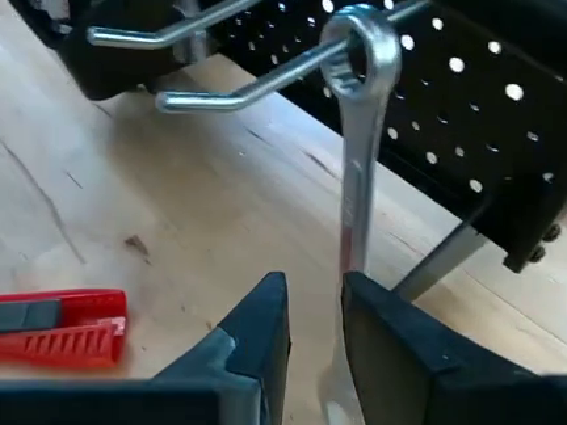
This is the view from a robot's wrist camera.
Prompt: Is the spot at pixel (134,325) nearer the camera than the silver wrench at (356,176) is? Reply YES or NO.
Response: NO

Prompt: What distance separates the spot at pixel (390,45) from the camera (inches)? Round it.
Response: 4in, roughly.

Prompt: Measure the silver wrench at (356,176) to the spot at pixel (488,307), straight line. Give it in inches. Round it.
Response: My estimate is 5in.

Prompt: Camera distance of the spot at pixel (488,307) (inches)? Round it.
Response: Somewhere near 8in.

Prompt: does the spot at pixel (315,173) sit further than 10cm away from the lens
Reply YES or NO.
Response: YES

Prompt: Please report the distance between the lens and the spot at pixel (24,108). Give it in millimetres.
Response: Looks like 305mm.

